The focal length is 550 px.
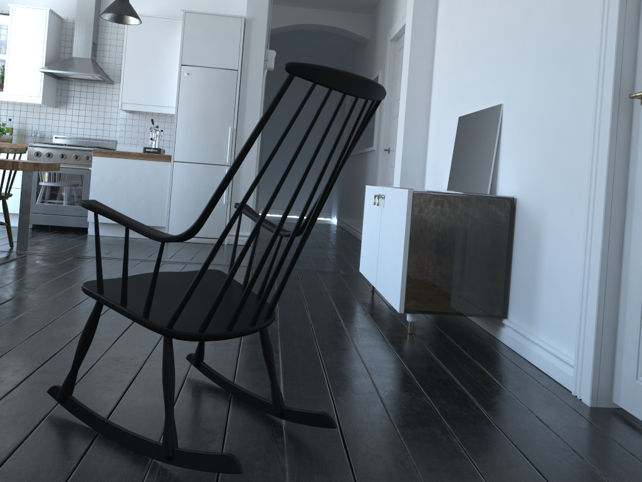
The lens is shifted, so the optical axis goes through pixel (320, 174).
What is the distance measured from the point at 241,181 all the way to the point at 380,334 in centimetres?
333

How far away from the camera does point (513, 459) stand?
5.13 ft

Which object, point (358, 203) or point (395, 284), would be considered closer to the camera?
point (395, 284)

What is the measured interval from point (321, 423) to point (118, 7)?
4.69 m

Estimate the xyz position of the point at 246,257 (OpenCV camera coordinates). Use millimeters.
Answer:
(-670, 737, 4936)

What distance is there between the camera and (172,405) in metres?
1.41

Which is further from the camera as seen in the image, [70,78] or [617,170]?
[70,78]

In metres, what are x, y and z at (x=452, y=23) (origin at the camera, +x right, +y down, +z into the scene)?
(0.97, -1.11, 4.04)

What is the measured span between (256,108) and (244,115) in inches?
5.8

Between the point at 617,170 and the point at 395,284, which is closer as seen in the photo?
the point at 617,170

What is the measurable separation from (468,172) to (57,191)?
434 cm

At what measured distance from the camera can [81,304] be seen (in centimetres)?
288

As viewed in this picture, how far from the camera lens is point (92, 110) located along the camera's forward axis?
6.40 m

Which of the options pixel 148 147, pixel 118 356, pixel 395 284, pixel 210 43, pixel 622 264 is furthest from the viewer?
pixel 148 147

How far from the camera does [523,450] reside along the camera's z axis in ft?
5.30

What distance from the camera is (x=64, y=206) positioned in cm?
574

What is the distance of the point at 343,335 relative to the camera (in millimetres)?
2684

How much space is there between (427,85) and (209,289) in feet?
10.3

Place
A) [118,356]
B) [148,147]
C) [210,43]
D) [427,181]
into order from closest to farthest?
[118,356] < [427,181] < [210,43] < [148,147]

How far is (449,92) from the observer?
3987 mm

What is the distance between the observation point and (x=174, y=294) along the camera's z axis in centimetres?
166

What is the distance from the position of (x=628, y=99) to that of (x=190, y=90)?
443 cm

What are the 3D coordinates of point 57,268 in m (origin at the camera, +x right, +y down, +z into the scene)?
(-1.82, 0.64, 3.81)
